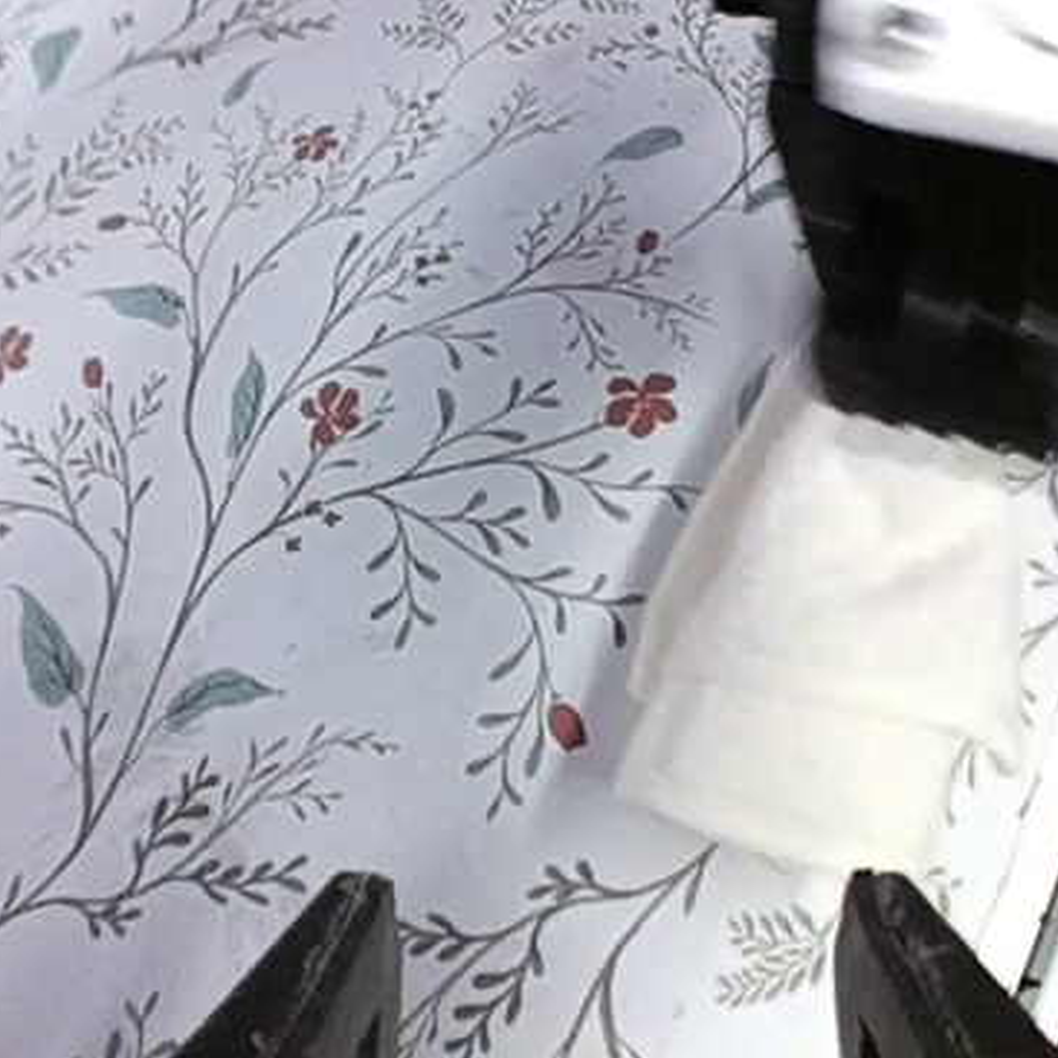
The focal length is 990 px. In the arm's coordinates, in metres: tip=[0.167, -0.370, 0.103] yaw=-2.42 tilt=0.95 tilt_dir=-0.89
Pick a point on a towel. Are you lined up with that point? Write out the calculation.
Towel: at (830, 639)
Where the gripper would land if lowered straight down: (594, 921)
Error right in the picture ~ 0.037 m
Error up in the picture ~ 0.045 m
Picture right, in the arm's axes = (cos(yaw), sin(yaw)) = (cos(-2.42), sin(-2.42)) = (-0.751, -0.661)
Picture up, in the arm's axes = (-sin(yaw), cos(yaw)) = (0.661, -0.751)
Move = error right * picture right + error up * picture up = 0.037 * (-0.751, -0.661) + 0.045 * (0.661, -0.751) = (0.002, -0.058) m
New position = tip + move = (0.167, -0.370) + (0.002, -0.058) = (0.169, -0.428) m
Distance to move = sqrt(0.002**2 + (-0.058)**2) = 0.058 m
Lined up (within 0.02 m)? 0.058 >= 0.02, so no
